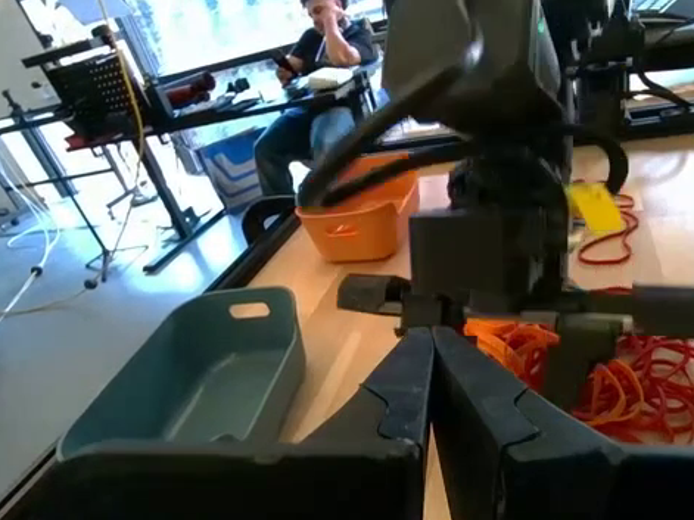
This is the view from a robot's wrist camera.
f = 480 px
What's the distance to the orange basket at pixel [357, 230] from the camera position? [cm] Number only.
=> 45.6
how far left-right is the orange basket relative to the hand
[cm] Number only. Use signs: + is right.
=> -4.1
Along the line the hand is pointing, how far ahead of the fingertips does the yellow tag lie? [cm] Number only.
=> 11.8
Check: the yellow tag lies to the left of the end effector? Reply YES or NO.
=> NO.
